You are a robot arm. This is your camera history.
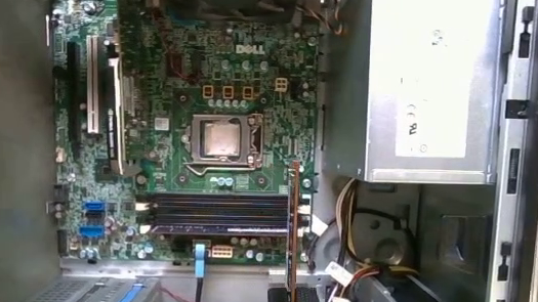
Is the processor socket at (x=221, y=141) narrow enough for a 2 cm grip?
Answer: No
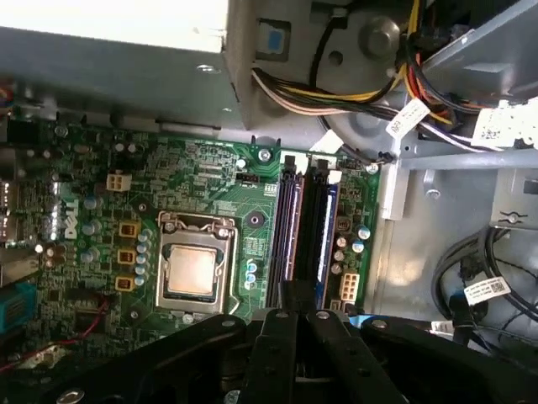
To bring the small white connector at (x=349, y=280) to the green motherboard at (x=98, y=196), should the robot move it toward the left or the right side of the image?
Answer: Left
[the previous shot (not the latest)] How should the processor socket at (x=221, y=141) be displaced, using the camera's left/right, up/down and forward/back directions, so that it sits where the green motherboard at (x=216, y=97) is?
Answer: Left 0.5 cm, up 4.1 cm and back 0.1 cm
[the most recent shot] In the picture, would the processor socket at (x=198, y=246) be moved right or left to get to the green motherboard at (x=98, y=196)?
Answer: Left
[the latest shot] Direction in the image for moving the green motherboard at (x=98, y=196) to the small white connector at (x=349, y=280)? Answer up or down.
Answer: Down
